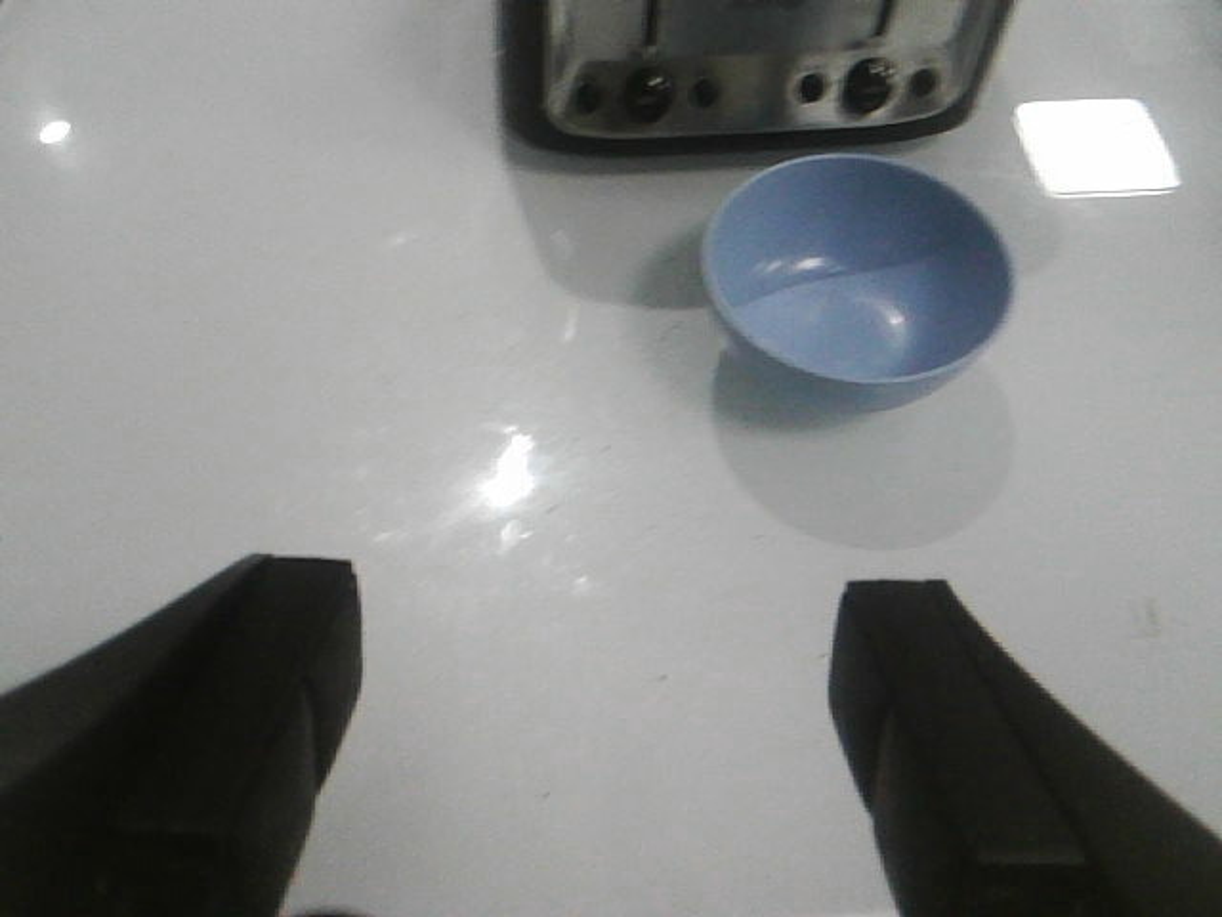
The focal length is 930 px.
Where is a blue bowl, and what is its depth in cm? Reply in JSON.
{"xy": [860, 277], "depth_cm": 47.0}
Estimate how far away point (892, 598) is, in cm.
10.3
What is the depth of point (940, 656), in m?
0.093
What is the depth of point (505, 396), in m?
0.439
